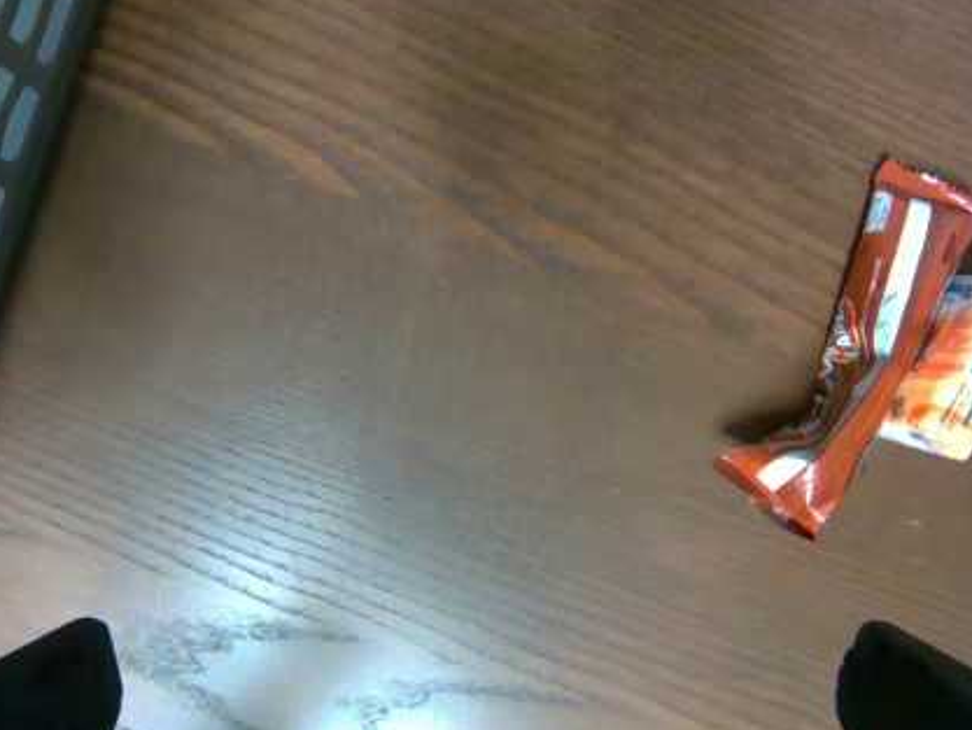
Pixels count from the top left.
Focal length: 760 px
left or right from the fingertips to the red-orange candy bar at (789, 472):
right
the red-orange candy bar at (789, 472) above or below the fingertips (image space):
above
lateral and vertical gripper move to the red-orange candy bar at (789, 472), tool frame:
0.13 meters right, 0.09 meters down
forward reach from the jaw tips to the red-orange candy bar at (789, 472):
0.20 meters
